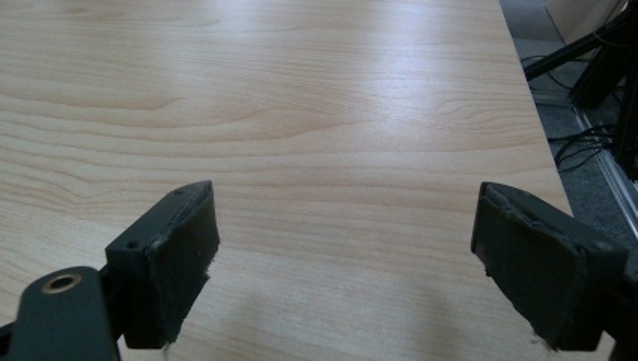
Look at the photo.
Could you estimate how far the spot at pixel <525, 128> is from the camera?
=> About 17.1 cm.
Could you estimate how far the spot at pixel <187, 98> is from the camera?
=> About 18.9 cm.
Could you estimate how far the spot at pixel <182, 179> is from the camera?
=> About 15.1 cm.
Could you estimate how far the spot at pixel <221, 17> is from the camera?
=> About 25.3 cm.
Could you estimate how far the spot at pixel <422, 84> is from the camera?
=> About 19.5 cm.
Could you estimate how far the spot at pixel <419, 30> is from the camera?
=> About 23.6 cm.
